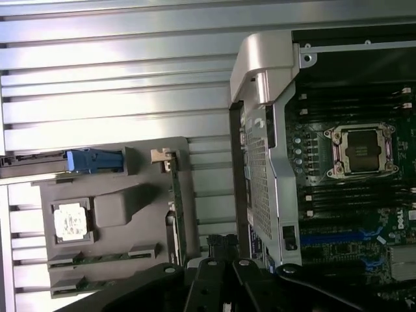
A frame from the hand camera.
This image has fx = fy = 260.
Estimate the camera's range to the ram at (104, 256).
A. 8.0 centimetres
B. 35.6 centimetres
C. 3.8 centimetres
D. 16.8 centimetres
B.
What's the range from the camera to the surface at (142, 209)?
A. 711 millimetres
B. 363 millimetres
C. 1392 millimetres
B.
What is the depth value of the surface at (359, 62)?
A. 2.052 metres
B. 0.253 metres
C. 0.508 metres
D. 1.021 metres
B.
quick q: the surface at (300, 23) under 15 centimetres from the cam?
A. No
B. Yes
A.
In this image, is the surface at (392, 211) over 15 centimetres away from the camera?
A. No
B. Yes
B.
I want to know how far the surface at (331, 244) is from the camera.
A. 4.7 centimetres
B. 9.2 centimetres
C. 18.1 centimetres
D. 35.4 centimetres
D.
